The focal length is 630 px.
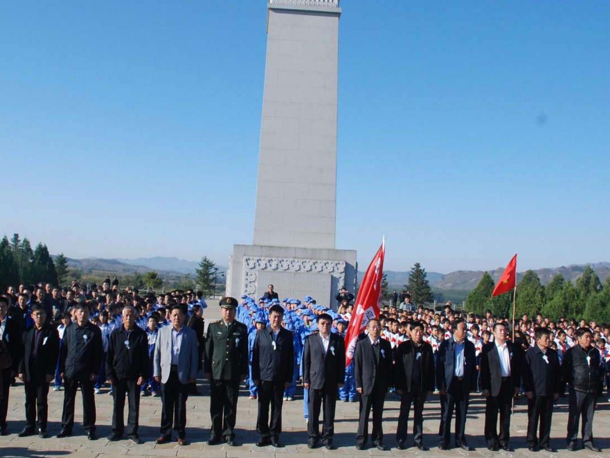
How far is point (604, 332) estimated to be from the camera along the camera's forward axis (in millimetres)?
14742

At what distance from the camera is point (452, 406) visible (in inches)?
303

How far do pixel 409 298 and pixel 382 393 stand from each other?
73.5 ft

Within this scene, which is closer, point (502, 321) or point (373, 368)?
point (373, 368)

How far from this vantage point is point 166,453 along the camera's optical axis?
6.75 m

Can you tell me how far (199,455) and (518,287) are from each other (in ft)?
103

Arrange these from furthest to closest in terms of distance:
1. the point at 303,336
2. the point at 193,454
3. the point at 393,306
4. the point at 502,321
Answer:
the point at 393,306, the point at 303,336, the point at 502,321, the point at 193,454

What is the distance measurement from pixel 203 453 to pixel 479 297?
3054 centimetres

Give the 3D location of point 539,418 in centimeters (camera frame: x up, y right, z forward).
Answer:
(-243, 301, 836)

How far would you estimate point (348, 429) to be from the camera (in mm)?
8425

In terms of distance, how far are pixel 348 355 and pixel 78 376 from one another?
3474 mm

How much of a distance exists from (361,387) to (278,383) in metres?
1.01

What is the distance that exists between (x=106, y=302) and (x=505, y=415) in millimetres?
10012

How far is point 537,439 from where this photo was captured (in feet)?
26.2

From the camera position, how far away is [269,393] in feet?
24.4

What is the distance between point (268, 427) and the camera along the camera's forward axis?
25.4ft

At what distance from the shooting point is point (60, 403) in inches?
363

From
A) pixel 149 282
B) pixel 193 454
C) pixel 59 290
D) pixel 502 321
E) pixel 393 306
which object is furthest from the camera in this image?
pixel 149 282

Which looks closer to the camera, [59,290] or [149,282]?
[59,290]

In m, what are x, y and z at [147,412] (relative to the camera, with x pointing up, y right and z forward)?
(-2.59, -2.23, 8.87)

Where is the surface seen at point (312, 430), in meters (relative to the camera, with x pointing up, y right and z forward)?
(-2.32, 0.08, 7.33)

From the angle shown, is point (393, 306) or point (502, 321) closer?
point (502, 321)

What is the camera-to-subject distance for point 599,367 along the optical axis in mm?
8199
